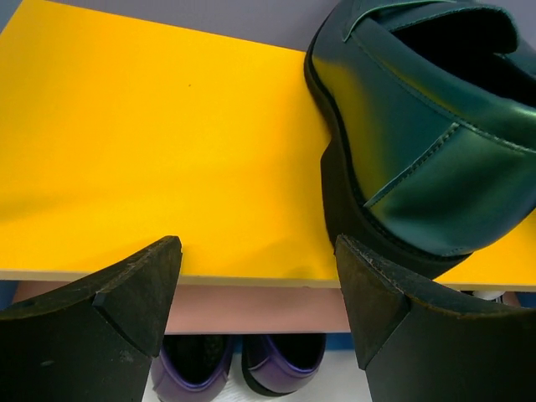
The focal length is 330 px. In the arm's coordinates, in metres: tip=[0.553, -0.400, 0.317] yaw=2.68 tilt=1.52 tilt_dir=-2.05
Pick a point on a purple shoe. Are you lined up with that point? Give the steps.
Purple shoe: at (280, 363)
Going straight down, the gripper lands at: (250, 255)
Gap right in the picture ≈ 0.063 m
Gap up in the picture ≈ -0.019 m
Picture right, in the arm's axes = (cos(yaw), sin(yaw)) = (cos(2.68), sin(2.68)) = (-0.895, 0.445)
Picture up, in the arm's axes = (-sin(yaw), cos(yaw)) = (-0.445, -0.895)
Move = gap right × picture right + gap up × picture up = 0.063 × (-0.895, 0.445) + (-0.019) × (-0.445, -0.895) = (-0.048, 0.045) m
New position = tip + move = (0.553, -0.400) + (-0.048, 0.045) = (0.505, -0.355) m
Distance to move = √((-0.048)² + 0.045²) = 0.066 m
Lined up (within 0.02 m)? 0.066 ≥ 0.02, so no
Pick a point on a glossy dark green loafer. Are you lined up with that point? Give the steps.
Glossy dark green loafer: at (423, 85)
Going straight down, the gripper lands at: (250, 255)
Gap right in the picture ≈ 0.047 m
Gap up in the picture ≈ 0.033 m
Picture right, in the arm's axes = (cos(yaw), sin(yaw)) = (cos(2.68), sin(2.68)) = (-0.895, 0.445)
Picture up, in the arm's axes = (-sin(yaw), cos(yaw)) = (-0.445, -0.895)
Move = gap right × picture right + gap up × picture up = 0.047 × (-0.895, 0.445) + 0.033 × (-0.445, -0.895) = (-0.057, -0.009) m
New position = tip + move = (0.553, -0.400) + (-0.057, -0.009) = (0.496, -0.409) m
Distance to move = √((-0.057)² + (-0.009)²) = 0.058 m
Lined up (within 0.02 m)? 0.058 ≥ 0.02, so no
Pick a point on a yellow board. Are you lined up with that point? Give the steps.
Yellow board: at (146, 130)
Going straight down, the gripper lands at: (250, 255)
Gap right in the picture ≈ -0.063 m
Gap up in the picture ≈ 0.069 m
Picture right, in the arm's axes = (cos(yaw), sin(yaw)) = (cos(2.68), sin(2.68)) = (-0.895, 0.445)
Picture up, in the arm's axes = (-sin(yaw), cos(yaw)) = (-0.445, -0.895)
Move = gap right × picture right + gap up × picture up = -0.063 × (-0.895, 0.445) + 0.069 × (-0.445, -0.895) = (0.026, -0.090) m
New position = tip + move = (0.553, -0.400) + (0.026, -0.090) = (0.579, -0.490) m
Distance to move = √(0.026² + (-0.090)²) = 0.094 m
Lined up (within 0.02 m)? 0.094 ≥ 0.02, so no
